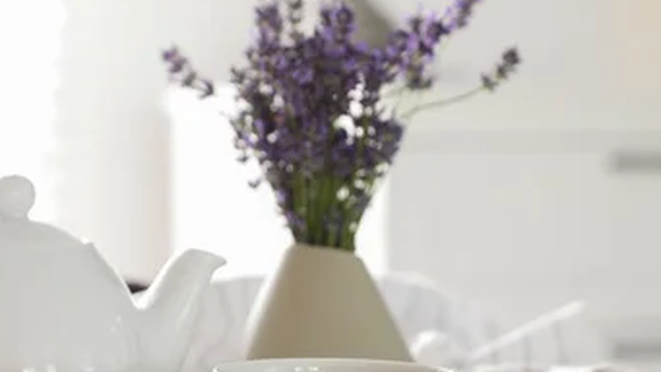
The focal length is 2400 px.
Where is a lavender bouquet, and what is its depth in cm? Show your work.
Pixel: (334, 107)
Edge pixels: (245, 161), (477, 2)
Size in pixels = √((477 - 245)² + (161 - 2)²) = 281 px
True size ≈ 14.6 cm
Distance from the camera = focal length · true size / size in pixels = 2400 · 14.6 / 281 = 124.7 cm
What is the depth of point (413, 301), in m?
1.625
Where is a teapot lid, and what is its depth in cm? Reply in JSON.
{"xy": [18, 216], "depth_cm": 110.6}
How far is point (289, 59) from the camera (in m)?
1.233
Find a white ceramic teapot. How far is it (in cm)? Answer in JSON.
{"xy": [4, 359], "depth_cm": 104.6}
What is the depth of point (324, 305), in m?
1.227
